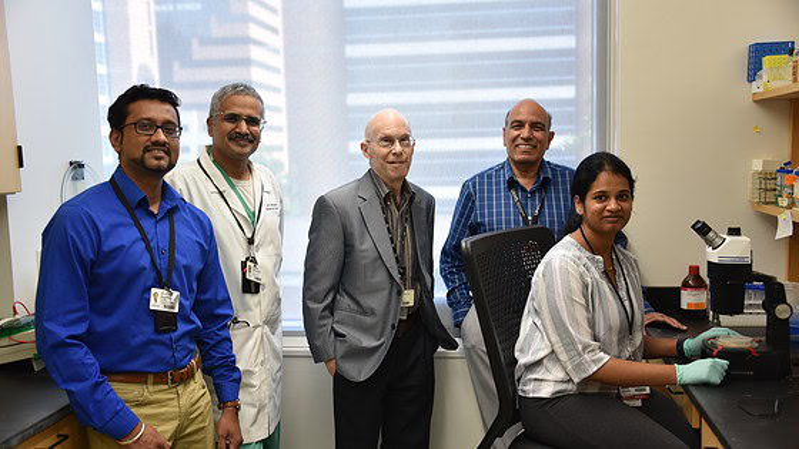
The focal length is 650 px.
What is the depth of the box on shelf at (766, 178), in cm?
263.9
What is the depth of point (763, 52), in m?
2.607
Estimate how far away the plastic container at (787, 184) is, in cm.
243.9
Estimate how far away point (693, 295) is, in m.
2.537
